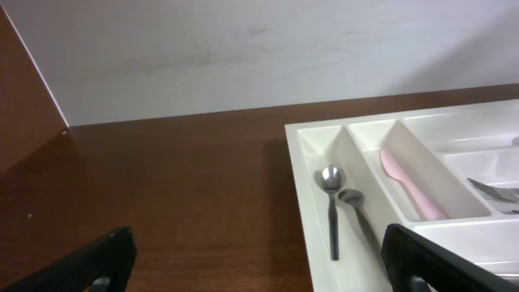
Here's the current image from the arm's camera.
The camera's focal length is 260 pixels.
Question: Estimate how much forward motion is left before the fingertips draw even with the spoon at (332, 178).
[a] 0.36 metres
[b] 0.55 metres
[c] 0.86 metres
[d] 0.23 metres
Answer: d

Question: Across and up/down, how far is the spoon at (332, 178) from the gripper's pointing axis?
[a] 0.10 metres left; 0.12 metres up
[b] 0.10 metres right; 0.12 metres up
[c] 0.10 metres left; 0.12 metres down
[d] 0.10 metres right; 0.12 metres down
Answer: d

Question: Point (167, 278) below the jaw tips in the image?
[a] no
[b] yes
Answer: b

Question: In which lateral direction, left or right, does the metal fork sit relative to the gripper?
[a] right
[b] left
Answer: a

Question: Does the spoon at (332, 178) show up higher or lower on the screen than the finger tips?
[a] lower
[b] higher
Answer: b

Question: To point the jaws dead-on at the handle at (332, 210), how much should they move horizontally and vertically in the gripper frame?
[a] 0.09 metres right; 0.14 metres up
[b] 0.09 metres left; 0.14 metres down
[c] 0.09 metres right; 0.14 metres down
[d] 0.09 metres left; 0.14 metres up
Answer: c

